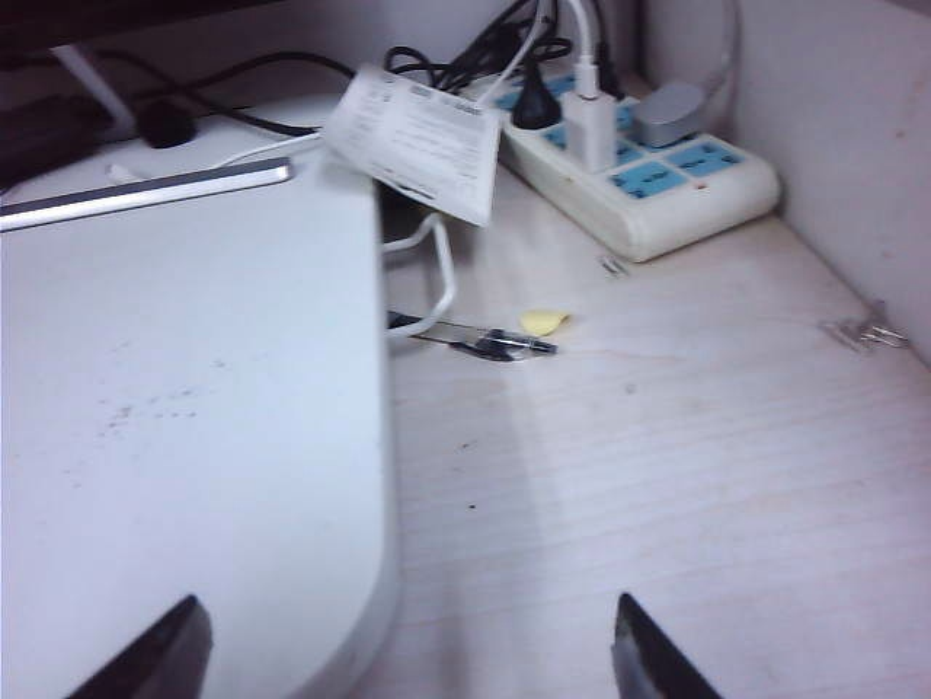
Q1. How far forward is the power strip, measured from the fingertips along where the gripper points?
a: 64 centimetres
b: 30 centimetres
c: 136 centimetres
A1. b

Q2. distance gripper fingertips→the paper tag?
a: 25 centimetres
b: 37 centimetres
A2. b

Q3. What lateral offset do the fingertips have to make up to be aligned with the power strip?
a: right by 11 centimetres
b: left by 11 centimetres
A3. a

